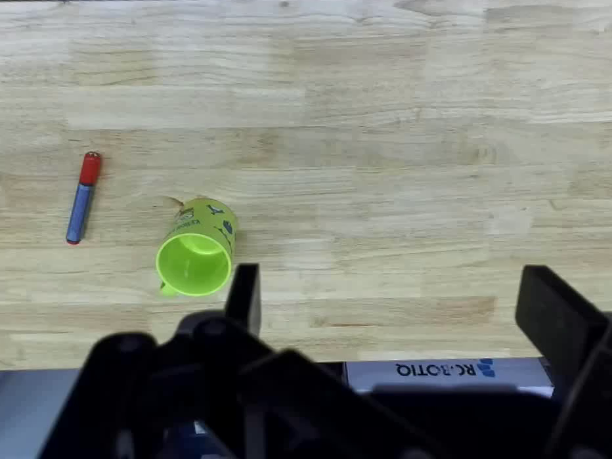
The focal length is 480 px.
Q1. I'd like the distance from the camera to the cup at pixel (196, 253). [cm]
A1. About 62.8 cm.

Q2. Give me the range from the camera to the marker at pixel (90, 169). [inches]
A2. About 22.7 in.

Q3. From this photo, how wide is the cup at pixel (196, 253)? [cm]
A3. About 8.6 cm.

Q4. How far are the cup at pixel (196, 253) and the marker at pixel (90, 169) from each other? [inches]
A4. About 6.4 in.

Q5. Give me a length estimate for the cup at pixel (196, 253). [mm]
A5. About 121 mm.

